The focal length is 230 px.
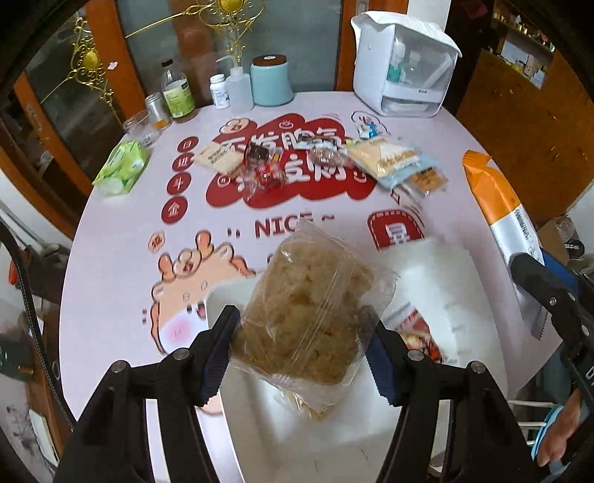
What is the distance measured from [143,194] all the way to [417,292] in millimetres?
526

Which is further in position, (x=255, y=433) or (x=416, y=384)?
(x=255, y=433)

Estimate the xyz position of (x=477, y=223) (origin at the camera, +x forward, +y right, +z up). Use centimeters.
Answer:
(34.8, 36.5, 5.7)

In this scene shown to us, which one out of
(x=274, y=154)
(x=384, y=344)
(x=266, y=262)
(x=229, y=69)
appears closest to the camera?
(x=384, y=344)

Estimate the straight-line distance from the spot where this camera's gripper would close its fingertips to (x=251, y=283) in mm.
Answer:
109

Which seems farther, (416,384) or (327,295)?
(327,295)

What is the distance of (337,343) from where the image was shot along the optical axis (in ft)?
0.282

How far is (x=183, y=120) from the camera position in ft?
1.626

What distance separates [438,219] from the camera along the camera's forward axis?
1.150 feet

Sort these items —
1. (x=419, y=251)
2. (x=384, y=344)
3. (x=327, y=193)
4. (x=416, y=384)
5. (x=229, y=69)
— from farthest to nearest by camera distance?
(x=229, y=69) > (x=327, y=193) > (x=419, y=251) > (x=384, y=344) > (x=416, y=384)

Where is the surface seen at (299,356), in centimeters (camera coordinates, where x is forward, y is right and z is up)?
(8.3, 0.2, -4.1)

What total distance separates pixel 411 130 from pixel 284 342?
0.608 m

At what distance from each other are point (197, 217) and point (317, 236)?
309 millimetres

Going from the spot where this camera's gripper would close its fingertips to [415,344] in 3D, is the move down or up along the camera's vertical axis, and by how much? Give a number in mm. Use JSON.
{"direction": "down", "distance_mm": 67}

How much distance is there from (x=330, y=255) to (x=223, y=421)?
0.873ft

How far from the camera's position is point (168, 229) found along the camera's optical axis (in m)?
0.346

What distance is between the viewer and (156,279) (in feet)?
1.003

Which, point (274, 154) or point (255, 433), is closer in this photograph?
point (255, 433)

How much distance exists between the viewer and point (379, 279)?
0.327 feet

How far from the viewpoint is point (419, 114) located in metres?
0.500

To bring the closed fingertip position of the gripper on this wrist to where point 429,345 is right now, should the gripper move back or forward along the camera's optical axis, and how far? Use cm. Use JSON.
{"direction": "forward", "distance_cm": 7.8}

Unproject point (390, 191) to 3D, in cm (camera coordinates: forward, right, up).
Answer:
(37.7, 17.2, 10.9)

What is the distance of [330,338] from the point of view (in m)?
0.086

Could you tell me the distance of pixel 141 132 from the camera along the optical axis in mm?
440

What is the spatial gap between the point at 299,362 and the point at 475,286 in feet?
0.850

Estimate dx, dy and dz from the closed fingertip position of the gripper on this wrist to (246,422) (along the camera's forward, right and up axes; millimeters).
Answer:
(62, -52, -149)

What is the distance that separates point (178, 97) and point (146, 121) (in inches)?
4.15
